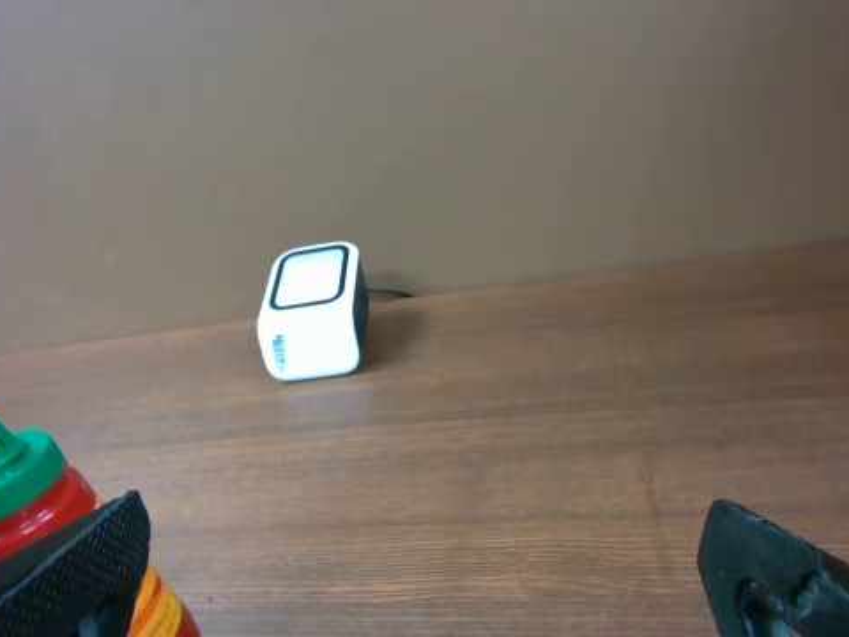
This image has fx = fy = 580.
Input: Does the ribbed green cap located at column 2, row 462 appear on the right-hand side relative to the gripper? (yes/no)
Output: No
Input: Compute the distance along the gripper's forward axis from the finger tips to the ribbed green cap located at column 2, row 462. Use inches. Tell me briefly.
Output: 3.1 in.
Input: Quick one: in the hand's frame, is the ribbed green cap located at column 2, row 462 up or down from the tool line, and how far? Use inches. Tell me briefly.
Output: Move 2.0 in down.
